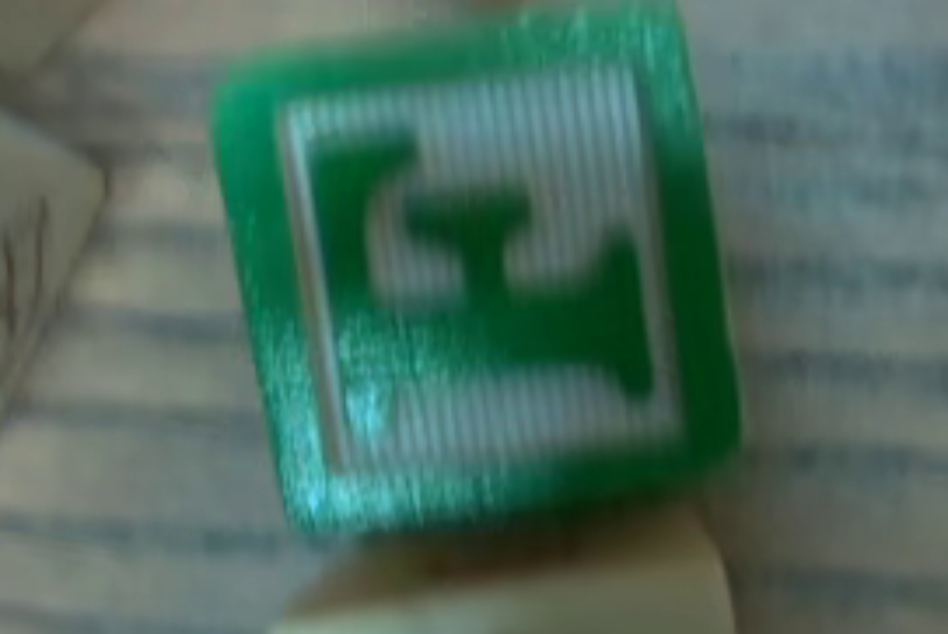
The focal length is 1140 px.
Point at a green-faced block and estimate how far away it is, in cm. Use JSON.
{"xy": [467, 176], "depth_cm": 6.8}
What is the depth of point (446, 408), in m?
0.070
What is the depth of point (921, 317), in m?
0.099
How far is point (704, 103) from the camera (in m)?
0.097
